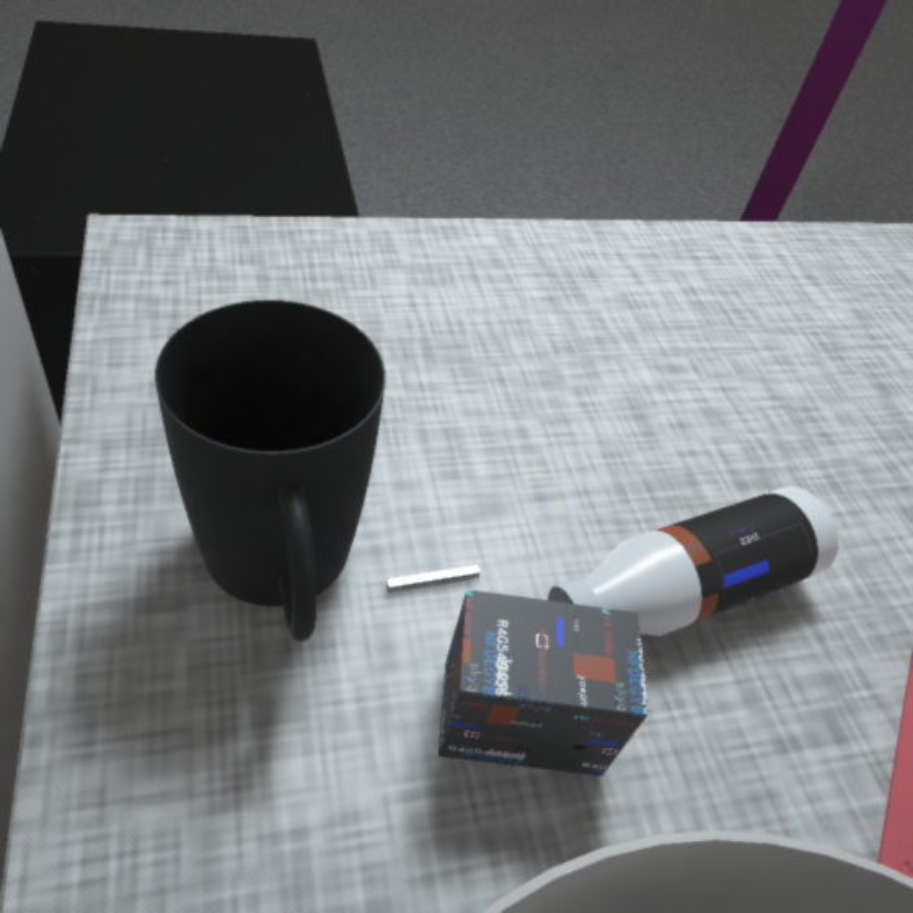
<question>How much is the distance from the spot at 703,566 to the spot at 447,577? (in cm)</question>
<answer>13.1 cm</answer>
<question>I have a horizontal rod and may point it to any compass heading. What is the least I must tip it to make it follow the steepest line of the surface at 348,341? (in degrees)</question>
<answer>89 degrees</answer>
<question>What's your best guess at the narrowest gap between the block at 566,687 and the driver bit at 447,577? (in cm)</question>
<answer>4.3 cm</answer>
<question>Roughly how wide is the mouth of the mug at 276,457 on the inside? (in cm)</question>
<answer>9.3 cm</answer>
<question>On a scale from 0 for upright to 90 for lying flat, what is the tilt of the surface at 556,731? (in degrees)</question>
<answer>0 degrees</answer>
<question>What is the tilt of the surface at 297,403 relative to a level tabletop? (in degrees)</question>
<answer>86 degrees</answer>
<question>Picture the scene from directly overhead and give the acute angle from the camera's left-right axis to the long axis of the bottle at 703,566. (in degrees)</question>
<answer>25 degrees</answer>
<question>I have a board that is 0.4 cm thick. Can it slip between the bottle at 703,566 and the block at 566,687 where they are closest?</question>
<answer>yes</answer>
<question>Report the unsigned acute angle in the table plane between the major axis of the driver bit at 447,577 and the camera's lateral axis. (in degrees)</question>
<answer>16 degrees</answer>
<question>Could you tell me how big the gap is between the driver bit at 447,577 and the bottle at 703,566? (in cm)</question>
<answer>4.2 cm</answer>
